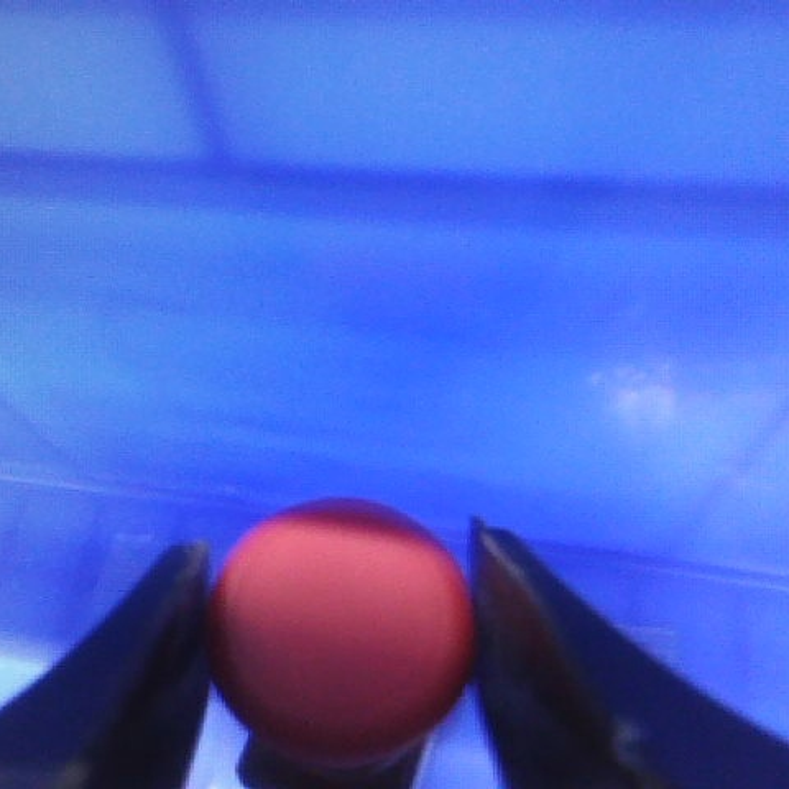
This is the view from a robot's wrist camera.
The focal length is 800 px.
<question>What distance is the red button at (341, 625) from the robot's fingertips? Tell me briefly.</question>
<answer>From the end effector fingertips to the red button at (341, 625) it is 12 millimeters.</answer>
